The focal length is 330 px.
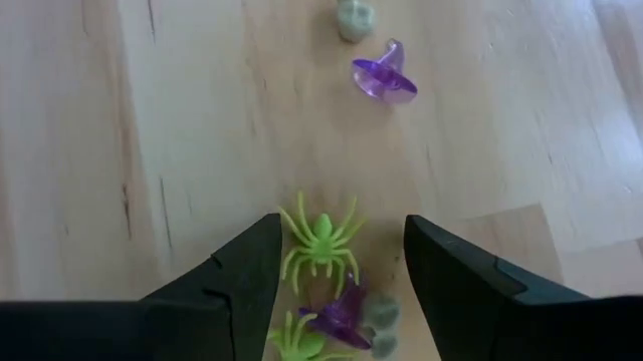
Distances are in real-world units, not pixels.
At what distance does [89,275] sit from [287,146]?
76 millimetres

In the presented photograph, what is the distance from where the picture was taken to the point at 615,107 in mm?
120

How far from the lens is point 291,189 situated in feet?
0.36

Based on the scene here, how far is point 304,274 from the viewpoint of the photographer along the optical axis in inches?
4.17

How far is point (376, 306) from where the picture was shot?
0.11m

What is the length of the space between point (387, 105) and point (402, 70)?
0.01m

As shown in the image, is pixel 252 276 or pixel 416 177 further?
pixel 416 177

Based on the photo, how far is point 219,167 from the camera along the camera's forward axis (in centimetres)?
11.0

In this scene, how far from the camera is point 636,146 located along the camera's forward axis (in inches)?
4.65

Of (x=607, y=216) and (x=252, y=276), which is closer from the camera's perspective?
(x=252, y=276)

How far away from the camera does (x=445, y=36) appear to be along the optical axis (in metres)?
0.12

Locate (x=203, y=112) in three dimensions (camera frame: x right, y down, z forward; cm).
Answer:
(-4.0, -2.3, 11.2)

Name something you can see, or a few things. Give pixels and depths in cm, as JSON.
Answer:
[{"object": "purple trinket", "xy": [384, 78], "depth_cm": 11.6}, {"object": "lime-green spider", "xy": [322, 246], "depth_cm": 10.5}]

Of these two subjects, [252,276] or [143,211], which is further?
[143,211]

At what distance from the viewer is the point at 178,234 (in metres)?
0.11

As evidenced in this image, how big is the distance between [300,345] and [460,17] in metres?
0.13

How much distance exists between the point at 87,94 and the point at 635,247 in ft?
0.65

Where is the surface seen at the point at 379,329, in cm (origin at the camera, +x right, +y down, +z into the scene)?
(1.9, 4.8, 10.5)
